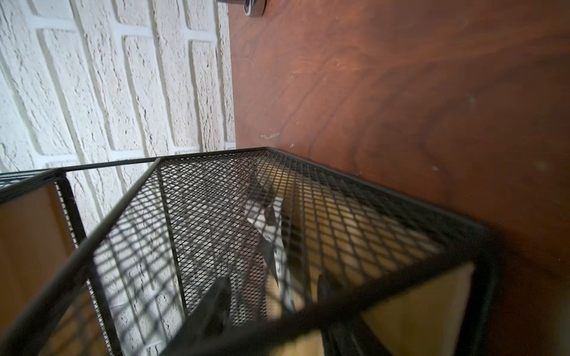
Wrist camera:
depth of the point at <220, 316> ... 6.8 cm
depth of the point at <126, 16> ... 28.5 cm
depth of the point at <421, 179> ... 6.6 cm
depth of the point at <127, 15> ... 28.5 cm
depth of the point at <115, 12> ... 28.1 cm
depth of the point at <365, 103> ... 8.4 cm
